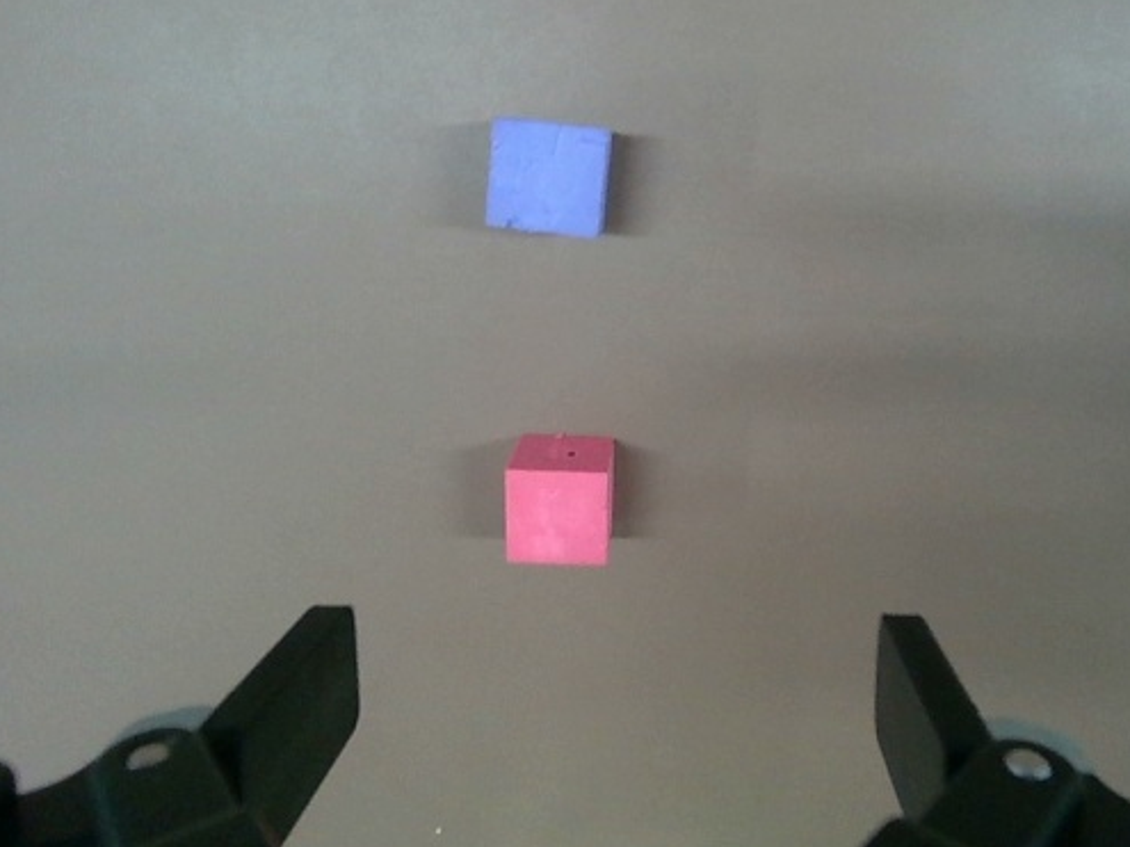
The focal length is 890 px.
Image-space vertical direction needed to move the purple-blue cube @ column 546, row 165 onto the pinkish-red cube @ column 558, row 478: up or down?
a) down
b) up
a)
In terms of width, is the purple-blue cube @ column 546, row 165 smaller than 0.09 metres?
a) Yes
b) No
a)
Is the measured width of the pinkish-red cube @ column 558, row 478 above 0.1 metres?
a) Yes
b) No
b)
